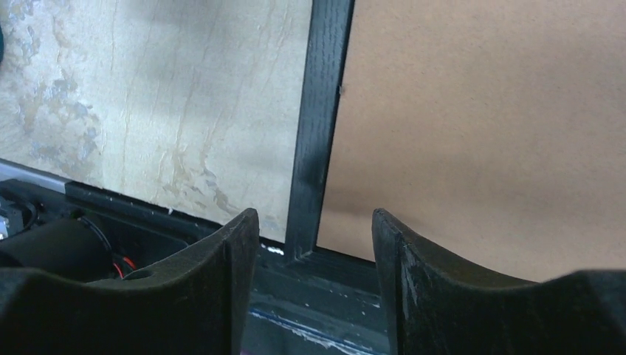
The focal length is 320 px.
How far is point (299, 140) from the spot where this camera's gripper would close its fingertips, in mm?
46

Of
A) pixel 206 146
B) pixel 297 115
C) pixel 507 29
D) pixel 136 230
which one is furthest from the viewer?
pixel 136 230

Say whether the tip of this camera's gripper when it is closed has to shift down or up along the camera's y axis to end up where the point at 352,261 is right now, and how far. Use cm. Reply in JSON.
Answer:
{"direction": "down", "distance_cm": 3.1}

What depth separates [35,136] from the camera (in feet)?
0.870

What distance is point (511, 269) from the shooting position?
169 mm

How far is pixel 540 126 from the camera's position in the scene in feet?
0.475

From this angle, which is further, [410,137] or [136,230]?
[136,230]

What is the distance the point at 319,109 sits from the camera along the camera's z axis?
0.548ft

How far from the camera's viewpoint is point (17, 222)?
28.6 centimetres

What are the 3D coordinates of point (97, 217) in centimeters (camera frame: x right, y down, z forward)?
(-18.1, 2.8, 25.9)

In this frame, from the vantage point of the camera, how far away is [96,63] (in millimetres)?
224

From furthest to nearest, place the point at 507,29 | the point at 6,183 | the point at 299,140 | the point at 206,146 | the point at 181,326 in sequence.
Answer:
the point at 6,183
the point at 206,146
the point at 299,140
the point at 507,29
the point at 181,326

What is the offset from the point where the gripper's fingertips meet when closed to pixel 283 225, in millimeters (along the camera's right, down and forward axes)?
(-24, 15, 75)

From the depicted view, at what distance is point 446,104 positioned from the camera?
15.3cm

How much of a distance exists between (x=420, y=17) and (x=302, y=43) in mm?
66

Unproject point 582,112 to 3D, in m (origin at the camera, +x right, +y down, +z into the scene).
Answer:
(0.115, -0.031, 0.139)

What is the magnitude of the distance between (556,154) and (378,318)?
148 mm

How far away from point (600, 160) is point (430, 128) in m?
0.075

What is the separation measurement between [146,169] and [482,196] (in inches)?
9.04

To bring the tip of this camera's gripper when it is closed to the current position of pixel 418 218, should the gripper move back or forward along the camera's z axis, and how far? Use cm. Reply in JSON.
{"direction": "forward", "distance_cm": 2.5}

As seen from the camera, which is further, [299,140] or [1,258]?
[1,258]

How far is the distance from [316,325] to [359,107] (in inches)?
6.42

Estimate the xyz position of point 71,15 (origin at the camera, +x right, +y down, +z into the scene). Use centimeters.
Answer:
(-17.0, -11.4, 21.7)

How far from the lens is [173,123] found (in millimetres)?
222

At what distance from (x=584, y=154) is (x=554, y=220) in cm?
3.4

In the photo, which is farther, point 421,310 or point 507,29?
point 507,29

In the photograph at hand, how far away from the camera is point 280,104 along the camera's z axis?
19.6 centimetres
